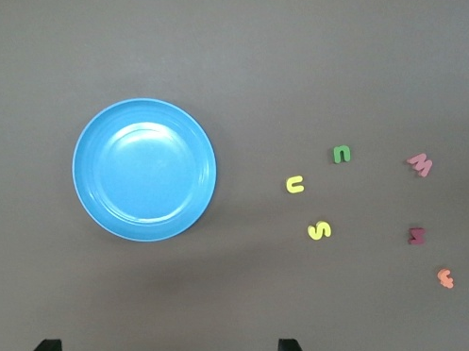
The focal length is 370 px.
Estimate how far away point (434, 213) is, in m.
0.55
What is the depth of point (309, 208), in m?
0.55
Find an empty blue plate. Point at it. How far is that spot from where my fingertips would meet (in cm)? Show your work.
Where the fingertips would meet: pixel (171, 347), depth ≈ 16.4 cm
Empty blue plate: pixel (145, 170), depth ≈ 52.1 cm
Forward = object depth - fingertip depth = 52.1 - 16.4 = 35.7 cm
Right of the fingertips ≈ -5.9 cm
Down from the fingertips ≈ -11.7 cm
Total distance = sqrt(forward^2 + right^2 + down^2) = sqrt(35.7^2 + (-5.9)^2 + (-11.7)^2) = 38.0 cm
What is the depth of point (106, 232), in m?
0.54
